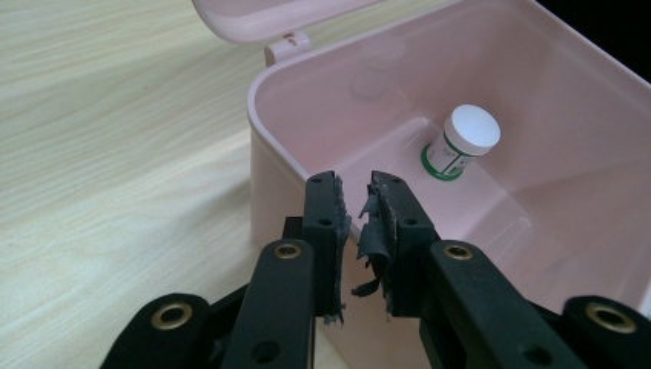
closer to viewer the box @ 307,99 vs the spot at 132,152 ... box @ 307,99
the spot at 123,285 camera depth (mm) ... 198
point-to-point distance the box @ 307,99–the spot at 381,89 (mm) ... 74
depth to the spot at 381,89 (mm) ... 223
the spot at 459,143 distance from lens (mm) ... 247
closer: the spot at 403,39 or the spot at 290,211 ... spot at 290,211
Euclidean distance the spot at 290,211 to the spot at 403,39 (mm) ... 123
